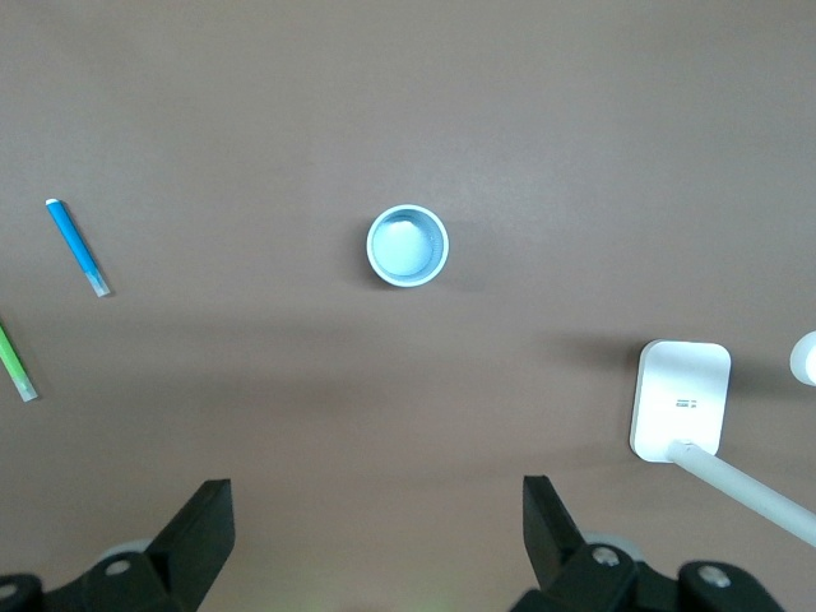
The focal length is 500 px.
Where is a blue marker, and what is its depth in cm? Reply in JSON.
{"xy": [55, 207], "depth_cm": 59.9}
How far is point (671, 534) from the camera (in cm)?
69.0
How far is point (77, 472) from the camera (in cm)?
65.6
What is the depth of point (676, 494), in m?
0.68
